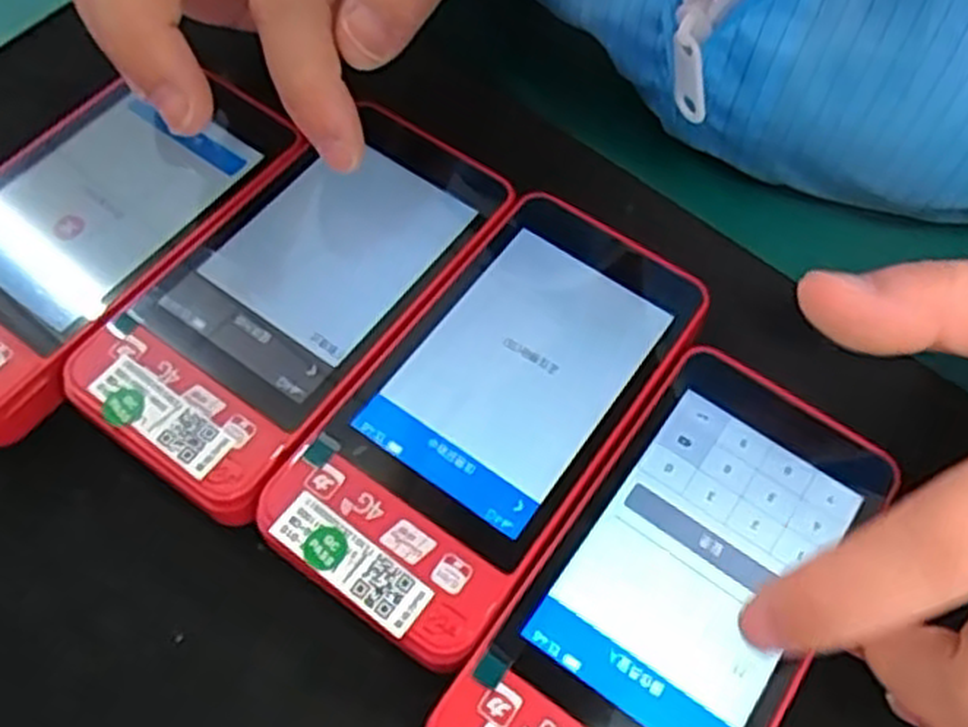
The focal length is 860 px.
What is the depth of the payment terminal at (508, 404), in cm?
22.2
